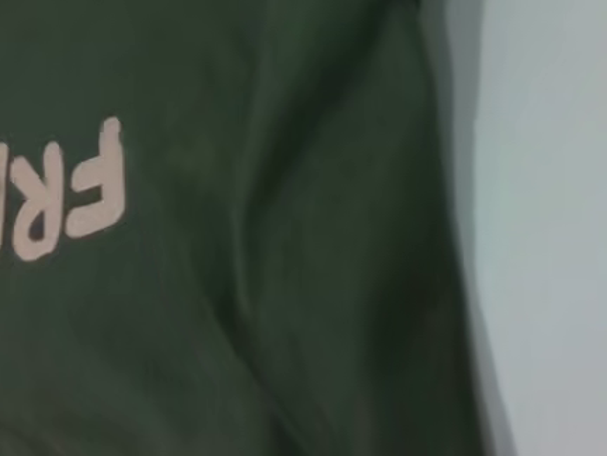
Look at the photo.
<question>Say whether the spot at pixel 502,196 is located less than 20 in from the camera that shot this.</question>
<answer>Yes</answer>
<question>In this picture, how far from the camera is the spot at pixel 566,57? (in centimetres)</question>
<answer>23.7 cm</answer>
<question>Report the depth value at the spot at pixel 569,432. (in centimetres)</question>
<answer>22.1 cm</answer>
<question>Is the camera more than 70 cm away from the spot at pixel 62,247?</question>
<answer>No</answer>
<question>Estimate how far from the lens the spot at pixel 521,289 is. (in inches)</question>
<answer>9.2 in</answer>
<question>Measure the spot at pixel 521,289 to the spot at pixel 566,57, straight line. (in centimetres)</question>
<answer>6.7 cm</answer>
